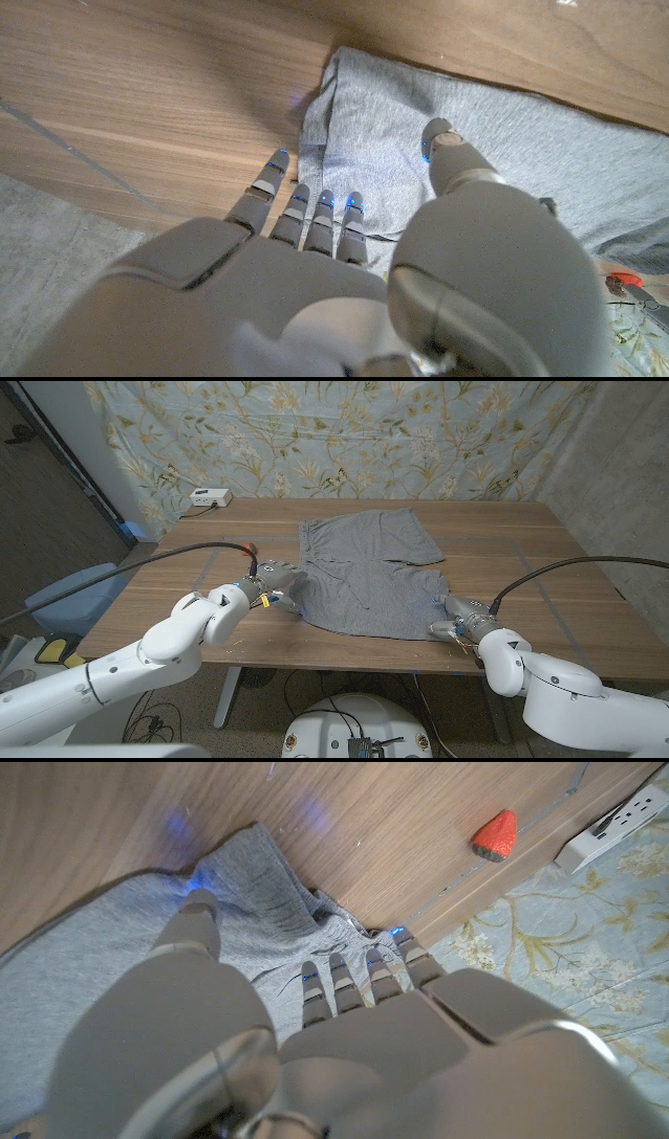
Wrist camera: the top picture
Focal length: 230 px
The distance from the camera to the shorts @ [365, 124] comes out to 0.17m.
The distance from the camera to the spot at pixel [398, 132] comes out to 0.17m.
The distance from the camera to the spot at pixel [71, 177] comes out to 0.36m.
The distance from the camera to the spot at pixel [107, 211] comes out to 0.53m.
